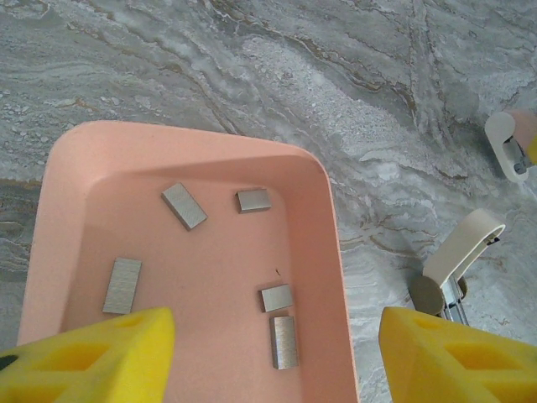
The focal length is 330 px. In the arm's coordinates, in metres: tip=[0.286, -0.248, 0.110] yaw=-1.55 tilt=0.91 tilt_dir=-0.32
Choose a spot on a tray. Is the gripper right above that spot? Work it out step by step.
Tray: pixel (75, 168)
Where the gripper would land: (207, 331)
Offset right in the image: about -0.073 m
Offset up in the image: about 0.069 m
Image right, in the arm's axes = (cos(yaw), sin(yaw)) = (cos(-1.55), sin(-1.55)) = (0.021, -1.000)
Image up, in the arm's axes = (-sin(yaw), cos(yaw)) = (1.000, 0.021)
Move = offset right * image right + offset up * image up = -0.073 * (0.021, -1.000) + 0.069 * (1.000, 0.021) = (0.067, 0.074) m
Target = tip + move = (0.286, -0.248) + (0.067, 0.074) = (0.353, -0.174) m
Distance to move = sqrt(0.067^2 + 0.074^2) = 0.100 m
Lined up (within 0.02 m)? 0.100 >= 0.02, so no
